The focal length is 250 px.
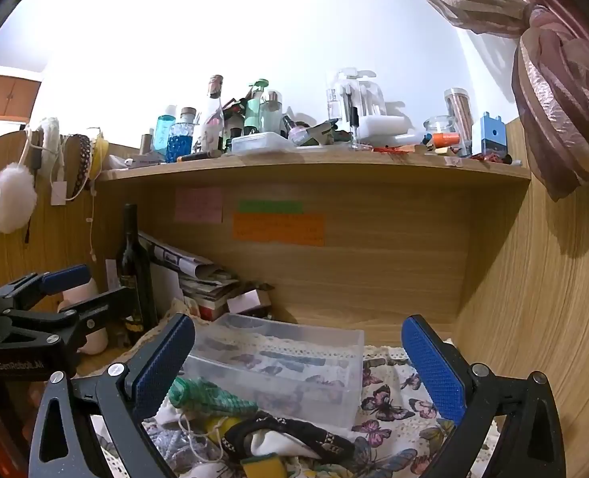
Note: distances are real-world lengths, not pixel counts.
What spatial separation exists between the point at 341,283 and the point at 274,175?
0.862ft

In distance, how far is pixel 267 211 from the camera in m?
0.53

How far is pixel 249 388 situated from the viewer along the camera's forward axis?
0.27 meters

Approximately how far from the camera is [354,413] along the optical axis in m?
0.23

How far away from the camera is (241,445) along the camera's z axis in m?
0.17

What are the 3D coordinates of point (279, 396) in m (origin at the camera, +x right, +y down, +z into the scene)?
(-0.019, 0.194, 0.261)

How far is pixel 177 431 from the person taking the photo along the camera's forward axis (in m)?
0.19

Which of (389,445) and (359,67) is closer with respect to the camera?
(389,445)

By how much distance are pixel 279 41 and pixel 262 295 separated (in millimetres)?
638

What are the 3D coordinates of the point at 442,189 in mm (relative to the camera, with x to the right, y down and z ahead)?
(302, -104, 434)

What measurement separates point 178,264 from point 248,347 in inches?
8.41

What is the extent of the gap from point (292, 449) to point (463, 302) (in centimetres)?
44.4

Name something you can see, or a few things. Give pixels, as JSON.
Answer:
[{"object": "yellow-and-green sponge", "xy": [264, 470]}]

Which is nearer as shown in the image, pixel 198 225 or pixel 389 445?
pixel 389 445

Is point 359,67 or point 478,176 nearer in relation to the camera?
point 478,176

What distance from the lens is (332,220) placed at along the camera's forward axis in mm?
502

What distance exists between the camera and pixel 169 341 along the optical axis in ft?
0.27

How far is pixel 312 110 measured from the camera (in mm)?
497
